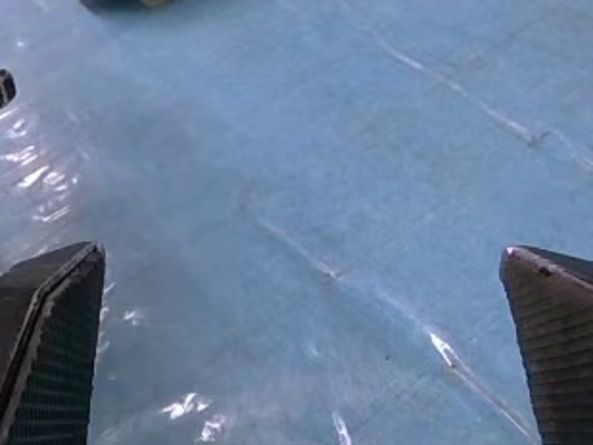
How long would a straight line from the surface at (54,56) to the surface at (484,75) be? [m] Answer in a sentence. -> It's about 0.175 m.
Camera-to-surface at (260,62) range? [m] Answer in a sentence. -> The camera is 0.264 m from the surface at (260,62).
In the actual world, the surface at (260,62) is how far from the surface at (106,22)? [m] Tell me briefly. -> Just about 0.091 m.
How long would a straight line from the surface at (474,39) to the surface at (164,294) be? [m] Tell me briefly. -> Roughly 0.127 m in a straight line.
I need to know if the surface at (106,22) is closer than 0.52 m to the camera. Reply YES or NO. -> YES.
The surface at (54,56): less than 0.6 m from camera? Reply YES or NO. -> YES.
